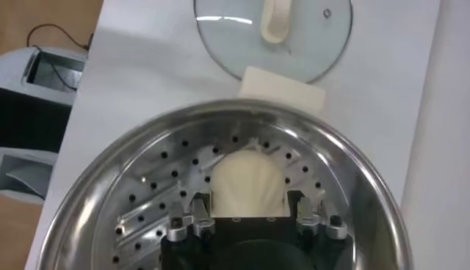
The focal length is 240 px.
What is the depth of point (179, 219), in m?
0.155
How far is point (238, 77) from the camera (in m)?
0.413
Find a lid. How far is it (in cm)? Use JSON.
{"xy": [284, 37], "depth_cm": 39.5}
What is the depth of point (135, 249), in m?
0.249
